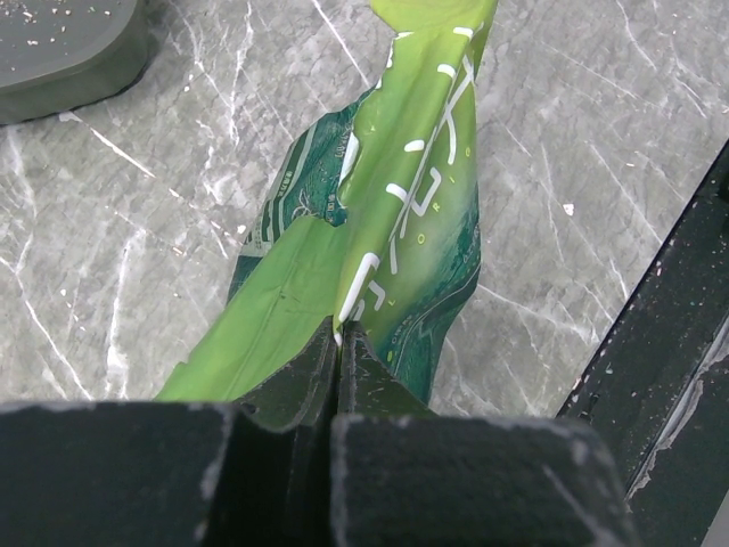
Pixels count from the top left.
which of the bag at (422, 228) and the spot at (186, 38) does the camera see from farther away
Answer:
The farther one is the spot at (186, 38).
Is the spot at (390, 236) at a shallower depth than the spot at (393, 406)? Return a boolean.
Answer:
False
i need the depth for the spot at (493, 120)
Answer in cm.
Answer:
I'd say 34.8 cm.
I'm trying to figure out if the spot at (97, 60) or the spot at (671, 318) is closer to the camera. Which?
Answer:
The spot at (97, 60) is nearer the lens.
I'd like the distance from the camera to the spot at (579, 239). Answer in cm.
Answer:
Roughly 33.1 cm.
Roughly how far is the bag at (422, 228) from the spot at (671, 318) in the actual scene? Answer in cm.
Answer:
~25.9 cm
